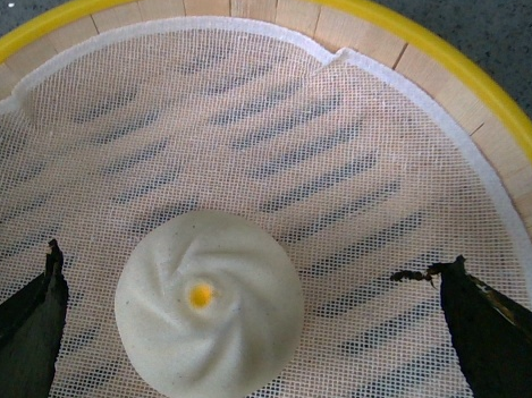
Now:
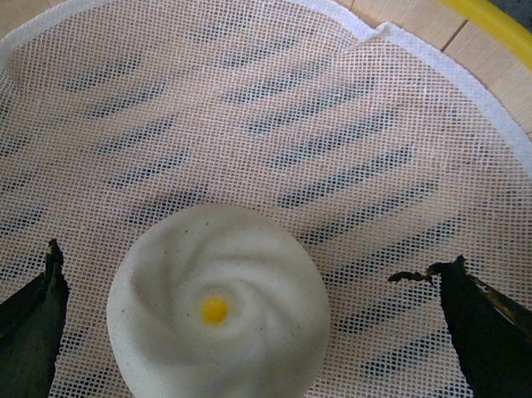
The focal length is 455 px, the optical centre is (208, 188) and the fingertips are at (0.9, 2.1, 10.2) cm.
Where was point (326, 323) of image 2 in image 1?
[299, 306]
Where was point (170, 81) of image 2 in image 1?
[163, 108]
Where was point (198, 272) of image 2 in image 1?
[186, 266]
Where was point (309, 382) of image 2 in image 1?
[287, 357]
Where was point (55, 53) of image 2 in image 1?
[63, 91]
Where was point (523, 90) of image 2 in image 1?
[460, 98]
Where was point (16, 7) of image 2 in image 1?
[29, 56]
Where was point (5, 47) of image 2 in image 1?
[21, 89]
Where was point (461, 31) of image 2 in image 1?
[404, 52]
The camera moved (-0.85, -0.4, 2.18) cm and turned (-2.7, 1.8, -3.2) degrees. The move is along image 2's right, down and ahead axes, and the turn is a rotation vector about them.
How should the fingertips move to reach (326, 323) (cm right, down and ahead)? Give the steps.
In image 1: (299, 306)
Lens distortion: small
Without the rotation = (299, 306) rotated by (2.7, -1.8, 3.2) degrees = (277, 287)
Disparity in x = 277 - 326 = -49 px
Pixels from centre = 277 - 208 = 69 px
Depth = (focal length * move right - pixels from centre * move ahead) / disparity = (455 * (-0.85) - 69 * 2.18) / (-49) = (-386.75 - 150.42) / (-49) = -537.17 / (-49) = 11.0 cm
Right of the camera = (x - centre x) * depth / focal length = (326 - 208) * 11.0 / 455 = 2.9 cm
Down from the camera = (y - centre y) * depth / focal length = (323 - 188) * 11.0 / 455 = 3.3 cm
From the fingertips = (right, down, depth) - fingertips = (2.9, 3.3, 11.0) - (0.9, 2.1, 10.2) = (2.0, 1.2, 0.8) cm
Between the fingers? maybe
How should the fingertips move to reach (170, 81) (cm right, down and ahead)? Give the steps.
In image 1: (163, 108)
Lens distortion: small
Without the rotation = (163, 108) rotated by (2.7, -1.8, 3.2) degrees = (153, 83)
Disparity in x = 153 - 170 = -17 px
Pixels from centre = 153 - 208 = -55 px
Depth = (focal length * move right - pixels from centre * move ahead) / disparity = (455 * (-0.85) - (-55) * 2.18) / (-17) = (-386.75 - (-119.9)) / (-17) = -266.85 / (-17) = 15.7 cm
Right of the camera = (x - centre x) * depth / focal length = (170 - 208) * 15.7 / 455 = -1.3 cm
Down from the camera = (y - centre y) * depth / focal length = (81 - 188) * 15.7 / 455 = -3.7 cm
From the fingertips = (right, down, depth) - fingertips = (-1.3, -3.7, 15.7) - (0.9, 2.1, 10.2) = (-2.2, -5.8, 5.5) cm
Between the fingers? no
